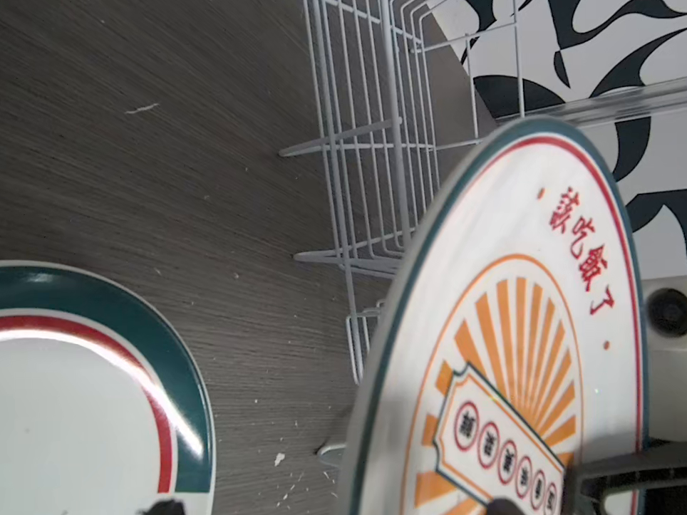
Question: Determine whether the spot at pixel x=392, y=308 or the spot at pixel x=28, y=21 is closer to the camera.
Answer: The nearer one is the spot at pixel x=392, y=308.

Question: What's the depth of the spot at pixel x=639, y=444 in this frame? A rough figure will do.
Answer: 21 cm or so.

Question: Which of these two is further from the camera: the spot at pixel x=61, y=179, the spot at pixel x=301, y=512?
Answer: My answer is the spot at pixel x=301, y=512.

Question: Distance of the spot at pixel x=611, y=154 from the lens? A rough figure will do.
Answer: Close to 84 cm.

Question: Report the depth value at the spot at pixel x=158, y=470. A rough figure will do.
Answer: Roughly 22 cm from the viewpoint.

Question: Could you work out the distance between the spot at pixel x=392, y=308 and the spot at pixel x=639, y=444? A rough figure will do.
Answer: ~18 cm

